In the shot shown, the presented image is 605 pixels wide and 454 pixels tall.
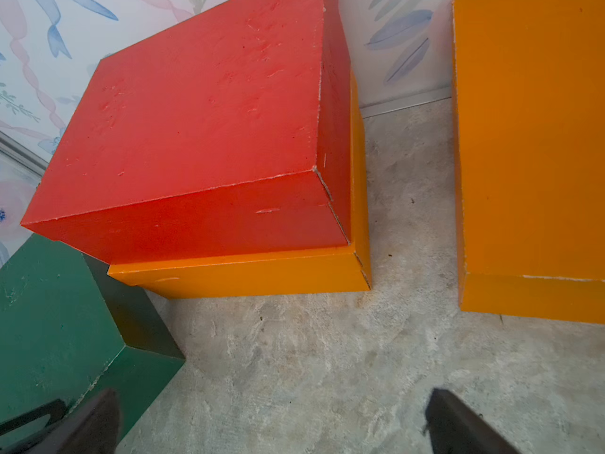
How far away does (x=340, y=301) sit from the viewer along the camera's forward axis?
0.41 metres

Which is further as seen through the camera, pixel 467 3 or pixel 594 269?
pixel 467 3

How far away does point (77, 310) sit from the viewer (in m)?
0.40

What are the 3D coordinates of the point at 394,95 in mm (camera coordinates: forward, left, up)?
(539, -151, 203)

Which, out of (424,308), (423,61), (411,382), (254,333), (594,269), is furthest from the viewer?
(423,61)

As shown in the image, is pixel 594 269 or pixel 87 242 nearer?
pixel 594 269

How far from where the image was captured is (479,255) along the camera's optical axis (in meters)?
0.27

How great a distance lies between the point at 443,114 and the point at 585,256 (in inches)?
11.53

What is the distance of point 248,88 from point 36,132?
0.68 m

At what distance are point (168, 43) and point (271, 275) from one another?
289 millimetres

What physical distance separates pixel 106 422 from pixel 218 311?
0.40m

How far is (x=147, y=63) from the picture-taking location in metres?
0.37

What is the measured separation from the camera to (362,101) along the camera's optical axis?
1.815 feet

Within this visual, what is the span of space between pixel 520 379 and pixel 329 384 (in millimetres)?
189

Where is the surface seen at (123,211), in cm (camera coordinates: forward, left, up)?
(28.0, 16.5, 1.3)

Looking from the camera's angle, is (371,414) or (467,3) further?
(467,3)

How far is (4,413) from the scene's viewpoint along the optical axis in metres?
0.37

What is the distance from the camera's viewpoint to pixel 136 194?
269mm

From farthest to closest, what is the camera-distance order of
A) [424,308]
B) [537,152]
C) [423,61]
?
[423,61] → [424,308] → [537,152]

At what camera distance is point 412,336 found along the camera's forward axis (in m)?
0.37

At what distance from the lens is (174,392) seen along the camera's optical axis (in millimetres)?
438

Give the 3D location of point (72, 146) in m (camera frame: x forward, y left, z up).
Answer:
(0.354, 0.270, 0.088)

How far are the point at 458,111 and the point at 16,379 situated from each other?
0.61 metres
